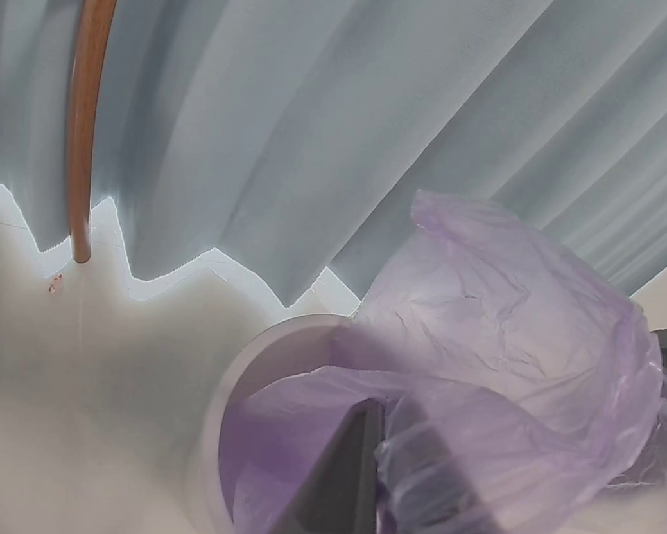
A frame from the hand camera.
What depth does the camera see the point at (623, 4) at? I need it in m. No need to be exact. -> 0.23
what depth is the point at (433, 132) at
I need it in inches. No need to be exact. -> 12
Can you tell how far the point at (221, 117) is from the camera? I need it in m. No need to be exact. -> 0.31
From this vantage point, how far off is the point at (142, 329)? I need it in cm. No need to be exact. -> 42
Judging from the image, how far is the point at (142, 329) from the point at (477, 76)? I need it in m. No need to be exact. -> 0.49
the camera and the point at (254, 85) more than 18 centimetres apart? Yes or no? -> Yes
